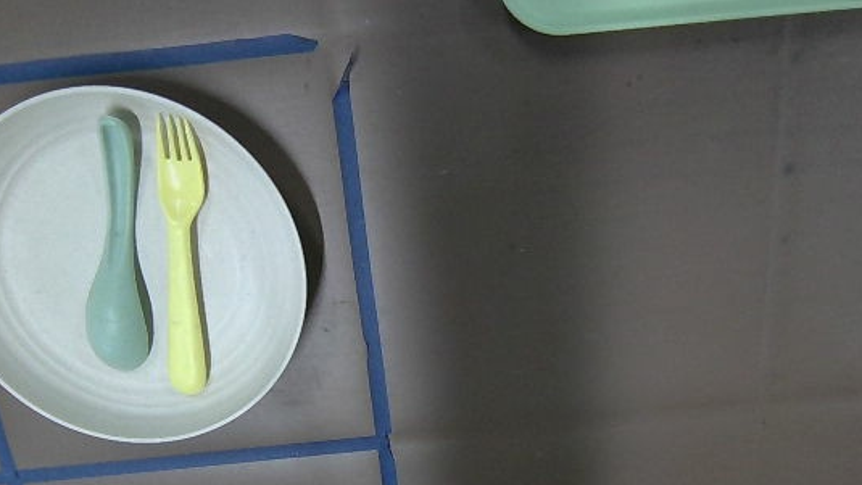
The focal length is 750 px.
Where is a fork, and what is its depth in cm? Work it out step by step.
Location: (181, 169)
Endpoints: (177, 117), (193, 394)
Size in pixels = √((193 − 177)² + (394 − 117)²) = 277 px
Actual size ≈ 16.1 cm
Distance = focal length × actual size ÷ size in pixels = 750 × 16.1 ÷ 277 = 43.6 cm
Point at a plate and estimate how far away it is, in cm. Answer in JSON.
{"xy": [23, 207], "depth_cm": 42.2}
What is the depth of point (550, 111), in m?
0.414
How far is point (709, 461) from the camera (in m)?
0.494
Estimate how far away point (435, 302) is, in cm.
45.2
